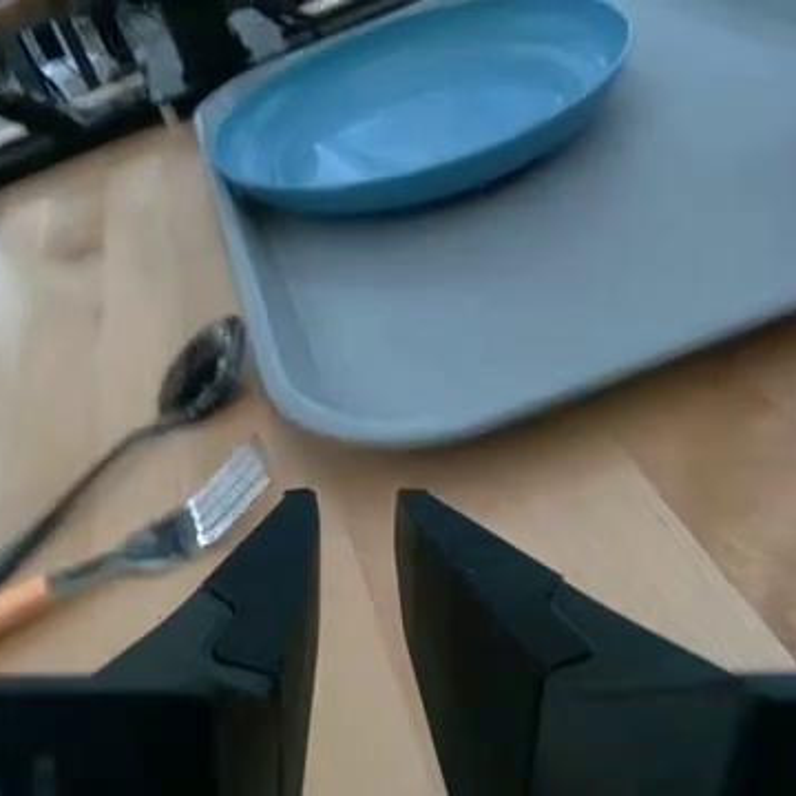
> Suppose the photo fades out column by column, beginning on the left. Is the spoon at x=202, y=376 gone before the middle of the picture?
yes
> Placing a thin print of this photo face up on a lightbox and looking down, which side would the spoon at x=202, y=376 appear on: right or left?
left
